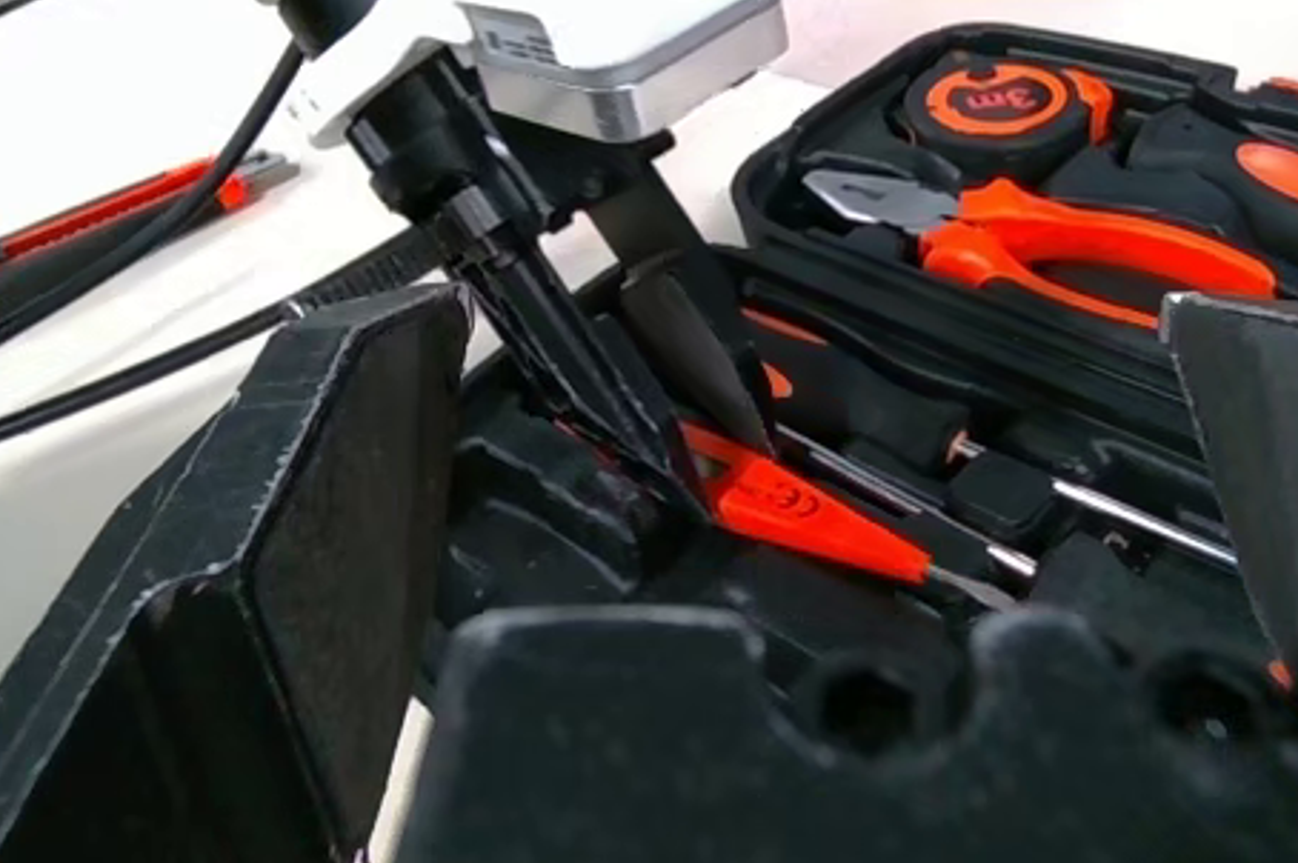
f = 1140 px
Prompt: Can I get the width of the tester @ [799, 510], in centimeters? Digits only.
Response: 1.5

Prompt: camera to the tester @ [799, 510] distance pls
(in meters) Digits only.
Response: 0.237

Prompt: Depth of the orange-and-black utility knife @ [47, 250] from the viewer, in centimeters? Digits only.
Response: 37.2

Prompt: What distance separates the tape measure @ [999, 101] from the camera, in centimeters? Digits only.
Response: 34.1

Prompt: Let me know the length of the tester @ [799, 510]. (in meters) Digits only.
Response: 0.052

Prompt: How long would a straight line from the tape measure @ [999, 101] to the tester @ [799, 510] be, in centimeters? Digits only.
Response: 16.1

